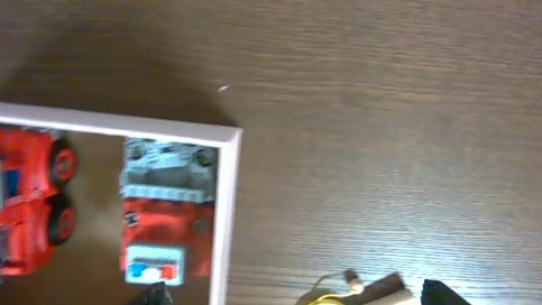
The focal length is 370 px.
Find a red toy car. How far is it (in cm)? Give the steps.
Pixel: (31, 216)
Edge pixels: (4, 274), (11, 129)
Apparent span = sqrt((11 - 4)**2 + (274 - 129)**2) = 145 px
Physical span ~ 8.9 cm
Depth = focal length * physical span / apparent span = 370 * 8.9 / 145 = 22.7 cm
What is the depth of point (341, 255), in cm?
29.8
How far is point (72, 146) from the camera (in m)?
0.263
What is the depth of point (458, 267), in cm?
30.8
